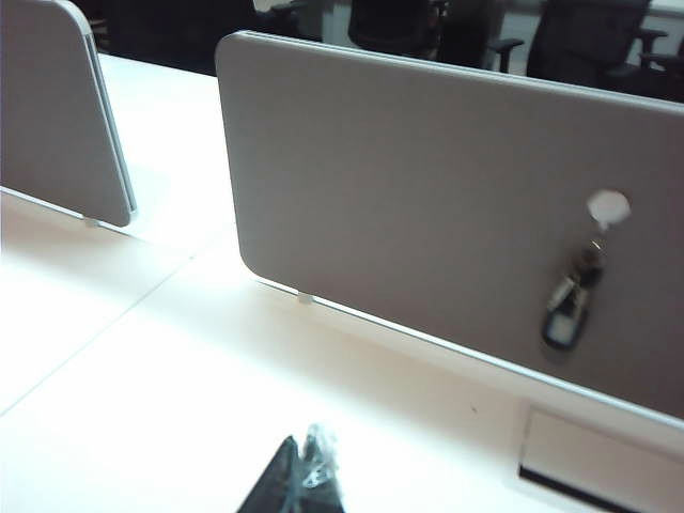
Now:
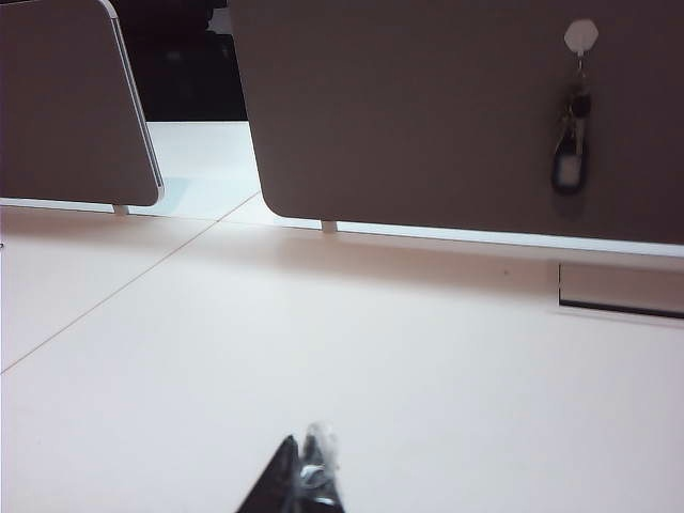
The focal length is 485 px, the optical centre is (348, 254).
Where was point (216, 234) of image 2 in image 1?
[186, 279]
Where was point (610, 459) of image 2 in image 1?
out of view
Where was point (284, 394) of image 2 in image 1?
out of view
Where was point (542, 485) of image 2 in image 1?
out of view
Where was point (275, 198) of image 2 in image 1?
[251, 256]
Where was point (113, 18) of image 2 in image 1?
[86, 35]
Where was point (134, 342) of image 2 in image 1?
[75, 446]
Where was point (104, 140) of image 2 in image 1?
[74, 154]
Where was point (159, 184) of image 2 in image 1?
[132, 208]
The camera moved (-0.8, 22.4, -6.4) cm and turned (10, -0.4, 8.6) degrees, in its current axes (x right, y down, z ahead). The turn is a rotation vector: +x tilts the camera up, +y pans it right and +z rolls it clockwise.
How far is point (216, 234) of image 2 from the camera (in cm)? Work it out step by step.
In image 1: (186, 279)
Lens distortion: small
Without the rotation = (186, 279) rotated by (-10, 0.4, -8.6) degrees = (197, 390)
Disparity in y = 390 − 234 = 156 px
Pixels from centre = 390 − 254 = 136 px
Depth = (focal length × move down − pixels from centre × move ahead) ÷ disparity = (485 × 22.4 − 136 × (-6.4)) ÷ 156 = (10864 − (-870.4)) ÷ 156 = 11734.4 ÷ 156 = 75.2 cm
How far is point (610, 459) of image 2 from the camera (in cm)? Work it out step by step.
In image 1: out of view, so can't triangulate
Depth by eye ≈ 34.3 cm
